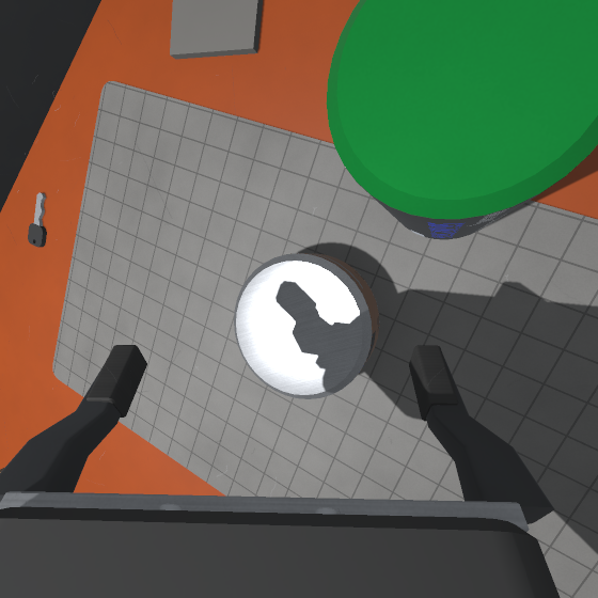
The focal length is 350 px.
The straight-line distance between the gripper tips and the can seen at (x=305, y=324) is 6.7 cm.
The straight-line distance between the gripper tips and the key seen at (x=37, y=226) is 30.7 cm.
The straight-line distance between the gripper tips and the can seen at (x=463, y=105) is 9.3 cm.
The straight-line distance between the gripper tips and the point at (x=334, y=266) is 7.5 cm.
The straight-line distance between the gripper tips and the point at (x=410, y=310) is 10.9 cm.
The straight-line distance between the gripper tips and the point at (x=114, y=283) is 22.1 cm.
